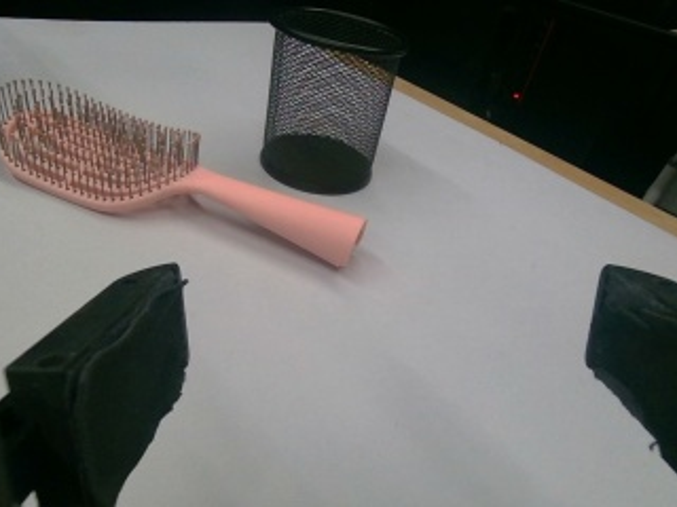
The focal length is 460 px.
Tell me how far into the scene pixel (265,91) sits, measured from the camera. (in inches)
17.6 inches.
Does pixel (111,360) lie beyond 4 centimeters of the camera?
Yes.
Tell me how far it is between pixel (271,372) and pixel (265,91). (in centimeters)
32.9 centimeters.
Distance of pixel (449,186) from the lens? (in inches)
14.2 inches.
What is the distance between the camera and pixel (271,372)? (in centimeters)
19.4 centimeters.
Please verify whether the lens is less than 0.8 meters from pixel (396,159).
Yes.
